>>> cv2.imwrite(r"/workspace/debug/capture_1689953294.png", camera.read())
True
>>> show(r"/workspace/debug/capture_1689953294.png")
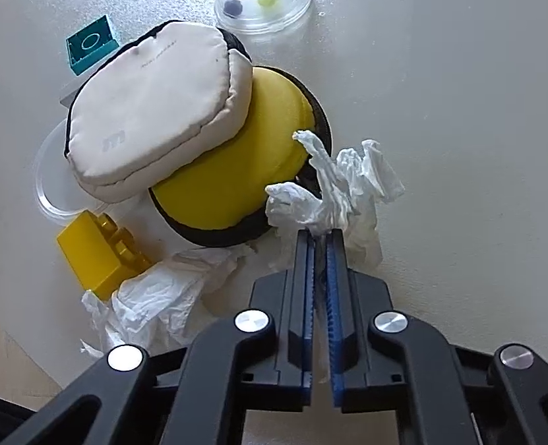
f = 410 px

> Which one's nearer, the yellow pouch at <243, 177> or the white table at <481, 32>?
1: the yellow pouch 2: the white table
1: the yellow pouch
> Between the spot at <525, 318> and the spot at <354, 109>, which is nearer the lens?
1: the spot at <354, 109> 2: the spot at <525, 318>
2: the spot at <525, 318>
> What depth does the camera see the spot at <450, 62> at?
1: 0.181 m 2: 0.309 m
1: 0.181 m
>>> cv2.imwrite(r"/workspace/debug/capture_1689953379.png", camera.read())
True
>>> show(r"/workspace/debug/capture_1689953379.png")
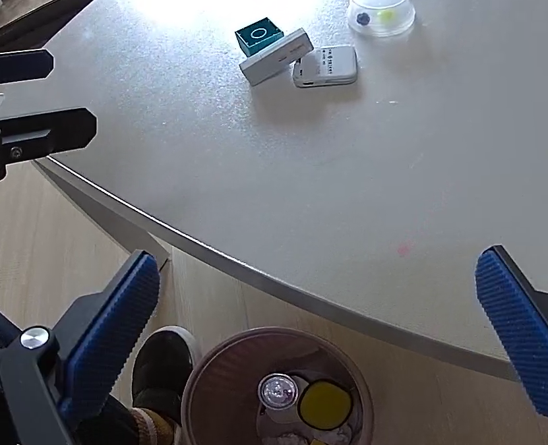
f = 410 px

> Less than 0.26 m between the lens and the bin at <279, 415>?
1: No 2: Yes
1: No
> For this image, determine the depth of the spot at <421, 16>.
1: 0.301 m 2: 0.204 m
1: 0.301 m
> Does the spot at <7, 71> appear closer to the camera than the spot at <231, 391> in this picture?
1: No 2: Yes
2: Yes
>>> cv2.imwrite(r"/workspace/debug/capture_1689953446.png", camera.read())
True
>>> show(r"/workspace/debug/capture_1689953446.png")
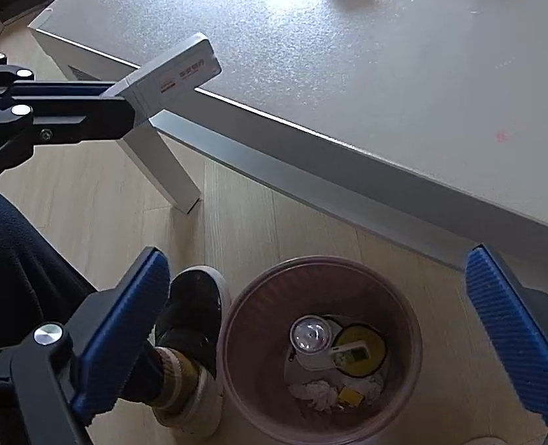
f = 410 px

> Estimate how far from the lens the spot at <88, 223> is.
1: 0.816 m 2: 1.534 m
1: 0.816 m
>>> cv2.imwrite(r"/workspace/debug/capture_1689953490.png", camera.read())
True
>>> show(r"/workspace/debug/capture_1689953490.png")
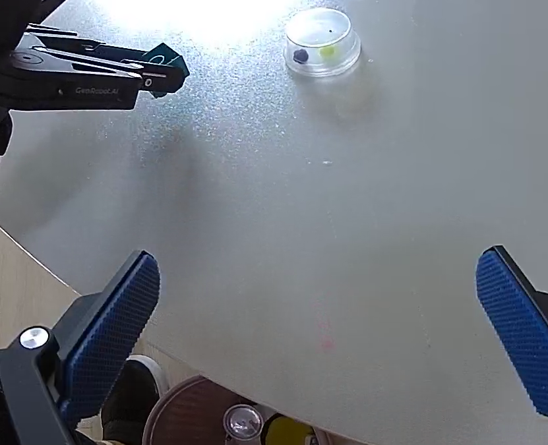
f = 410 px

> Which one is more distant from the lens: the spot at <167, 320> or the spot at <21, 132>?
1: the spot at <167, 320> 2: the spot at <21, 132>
2: the spot at <21, 132>
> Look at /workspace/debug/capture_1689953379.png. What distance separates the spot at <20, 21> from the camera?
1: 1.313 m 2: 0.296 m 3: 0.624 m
1: 1.313 m
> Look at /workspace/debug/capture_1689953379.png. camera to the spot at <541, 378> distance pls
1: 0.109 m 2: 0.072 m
2: 0.072 m
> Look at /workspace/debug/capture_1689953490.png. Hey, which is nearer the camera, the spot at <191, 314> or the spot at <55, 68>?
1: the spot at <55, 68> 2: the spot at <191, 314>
1: the spot at <55, 68>
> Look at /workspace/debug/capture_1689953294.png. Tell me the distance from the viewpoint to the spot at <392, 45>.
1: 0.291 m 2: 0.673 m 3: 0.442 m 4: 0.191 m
4: 0.191 m
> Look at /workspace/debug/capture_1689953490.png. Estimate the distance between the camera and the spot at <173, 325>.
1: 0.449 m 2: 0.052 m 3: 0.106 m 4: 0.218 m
4: 0.218 m
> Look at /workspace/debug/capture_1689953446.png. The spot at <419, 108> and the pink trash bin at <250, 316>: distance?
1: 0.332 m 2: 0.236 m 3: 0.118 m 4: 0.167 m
1: 0.332 m
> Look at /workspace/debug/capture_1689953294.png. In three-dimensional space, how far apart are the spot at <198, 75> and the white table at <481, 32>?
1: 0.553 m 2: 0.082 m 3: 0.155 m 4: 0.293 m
3: 0.155 m
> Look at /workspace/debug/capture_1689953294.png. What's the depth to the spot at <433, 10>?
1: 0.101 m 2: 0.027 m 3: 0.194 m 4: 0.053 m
3: 0.194 m
